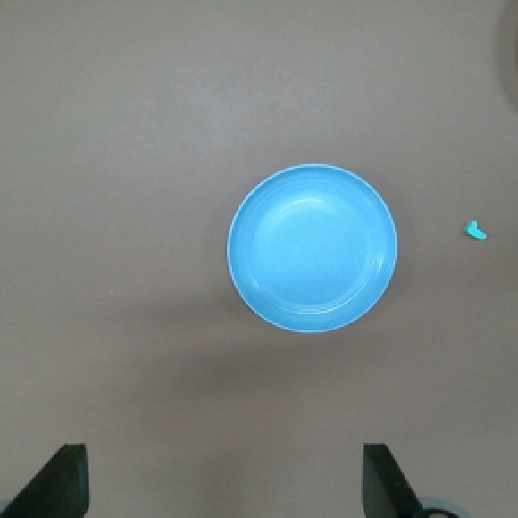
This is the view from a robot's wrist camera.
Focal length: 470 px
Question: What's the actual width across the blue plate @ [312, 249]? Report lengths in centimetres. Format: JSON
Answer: {"result_cm": 19.7}

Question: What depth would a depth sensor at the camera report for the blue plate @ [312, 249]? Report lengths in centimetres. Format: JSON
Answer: {"result_cm": 55.7}

